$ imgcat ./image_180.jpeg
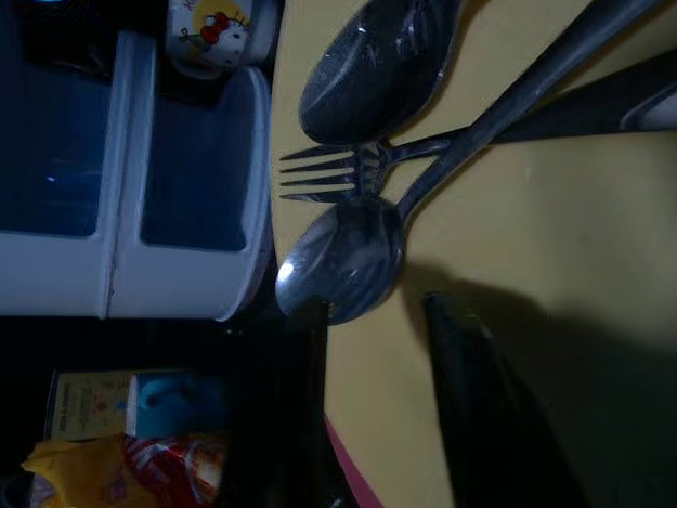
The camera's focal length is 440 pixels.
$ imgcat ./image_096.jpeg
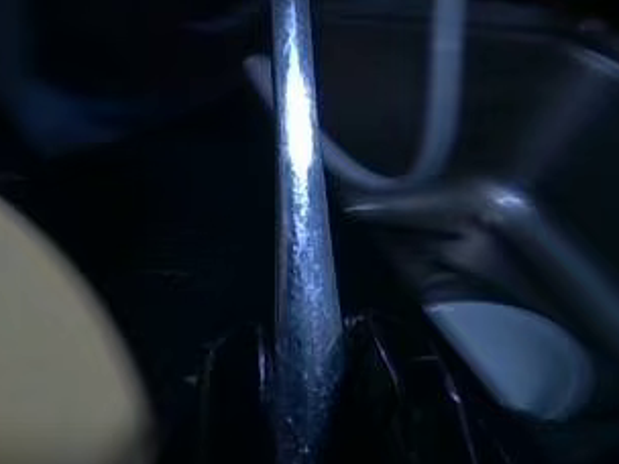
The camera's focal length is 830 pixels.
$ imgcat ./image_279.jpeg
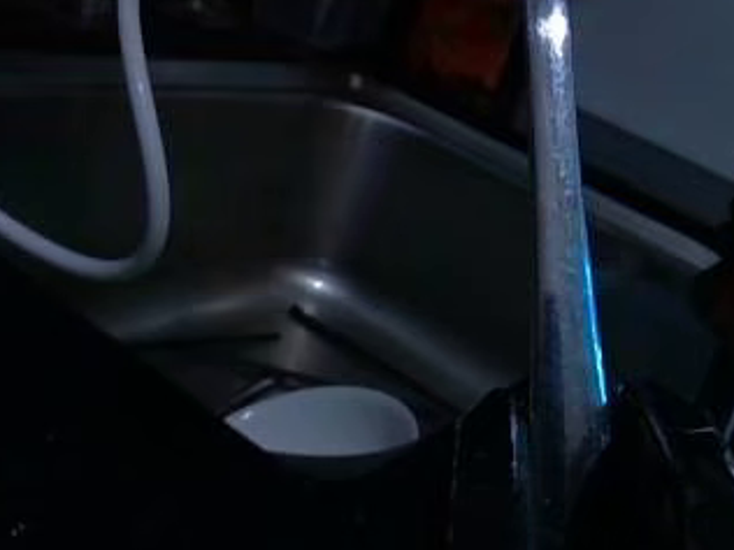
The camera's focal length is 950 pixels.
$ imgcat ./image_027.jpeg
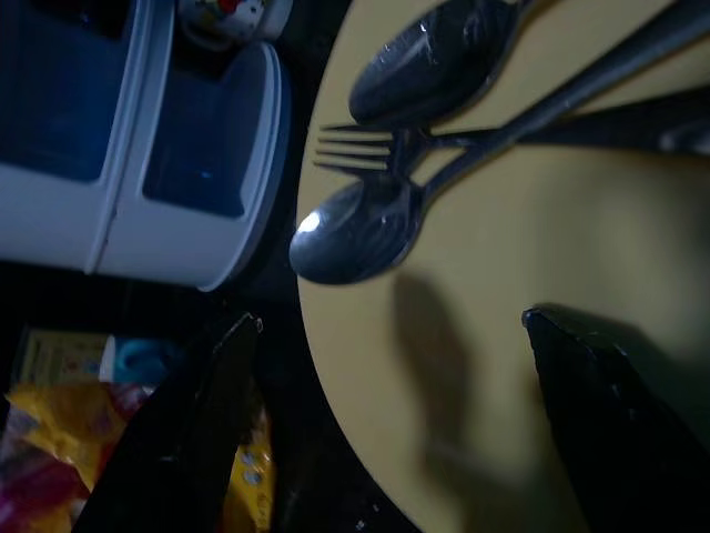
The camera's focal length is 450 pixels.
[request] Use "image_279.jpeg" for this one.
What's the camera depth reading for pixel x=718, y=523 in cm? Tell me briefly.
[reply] The camera is 7.4 centimetres from pixel x=718, y=523.
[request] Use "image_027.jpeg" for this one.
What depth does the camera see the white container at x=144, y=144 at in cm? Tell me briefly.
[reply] Maybe 28.9 centimetres.
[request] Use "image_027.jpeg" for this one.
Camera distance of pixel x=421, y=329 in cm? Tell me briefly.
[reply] I'd say 13.7 centimetres.
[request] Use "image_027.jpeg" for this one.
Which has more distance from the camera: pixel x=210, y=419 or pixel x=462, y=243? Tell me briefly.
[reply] Pixel x=462, y=243 is farther.
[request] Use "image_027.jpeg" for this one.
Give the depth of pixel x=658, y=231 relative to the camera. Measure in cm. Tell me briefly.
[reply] Around 8.7 centimetres.
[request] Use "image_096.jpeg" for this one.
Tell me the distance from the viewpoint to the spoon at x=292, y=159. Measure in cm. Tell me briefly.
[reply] Looks like 11.8 centimetres.
